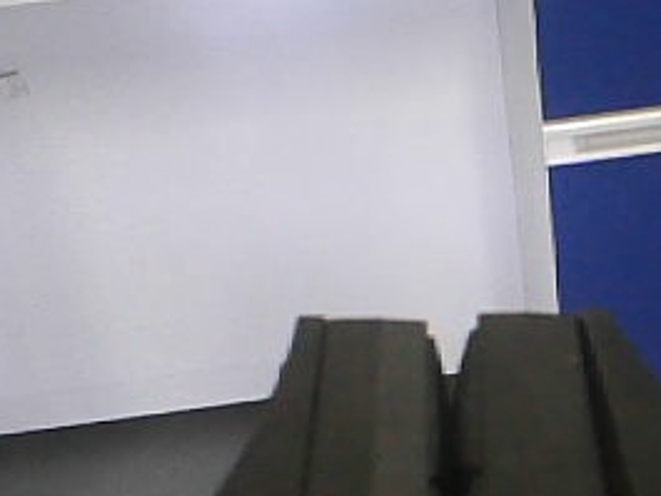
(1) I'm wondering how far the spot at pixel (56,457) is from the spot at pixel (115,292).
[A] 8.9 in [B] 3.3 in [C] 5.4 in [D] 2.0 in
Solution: A
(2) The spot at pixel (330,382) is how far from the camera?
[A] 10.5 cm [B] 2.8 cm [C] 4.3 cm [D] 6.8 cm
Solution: A
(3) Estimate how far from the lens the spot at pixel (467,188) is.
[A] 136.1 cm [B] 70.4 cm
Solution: A
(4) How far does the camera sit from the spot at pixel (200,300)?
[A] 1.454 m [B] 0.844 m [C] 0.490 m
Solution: A
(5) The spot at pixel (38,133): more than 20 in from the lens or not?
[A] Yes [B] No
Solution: A
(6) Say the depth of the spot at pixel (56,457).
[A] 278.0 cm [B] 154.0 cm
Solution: B
